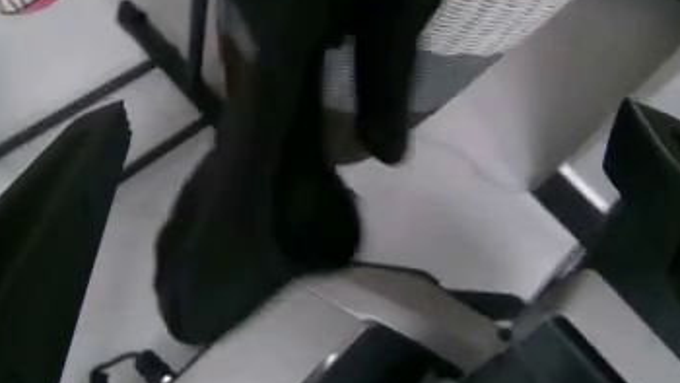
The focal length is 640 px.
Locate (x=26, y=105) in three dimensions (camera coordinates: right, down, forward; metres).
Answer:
(-0.502, -0.136, 0.977)

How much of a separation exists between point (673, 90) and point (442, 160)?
0.413m

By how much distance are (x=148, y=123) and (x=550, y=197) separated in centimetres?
73.0

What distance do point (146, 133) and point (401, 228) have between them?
447 mm

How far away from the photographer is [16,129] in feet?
3.146

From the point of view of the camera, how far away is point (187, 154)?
1021mm

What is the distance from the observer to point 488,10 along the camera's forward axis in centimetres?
75.8

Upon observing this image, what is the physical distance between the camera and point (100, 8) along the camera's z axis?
3.551 feet

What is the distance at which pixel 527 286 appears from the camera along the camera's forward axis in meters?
1.092

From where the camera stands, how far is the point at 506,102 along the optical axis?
1.255 meters

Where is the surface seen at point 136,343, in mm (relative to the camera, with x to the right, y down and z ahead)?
(-285, 209, 886)

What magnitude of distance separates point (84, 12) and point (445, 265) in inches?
29.78

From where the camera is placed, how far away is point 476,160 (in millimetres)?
1174

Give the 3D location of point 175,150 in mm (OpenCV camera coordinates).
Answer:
(-271, -67, 1017)

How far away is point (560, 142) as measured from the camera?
124.7 centimetres

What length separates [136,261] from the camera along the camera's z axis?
932mm
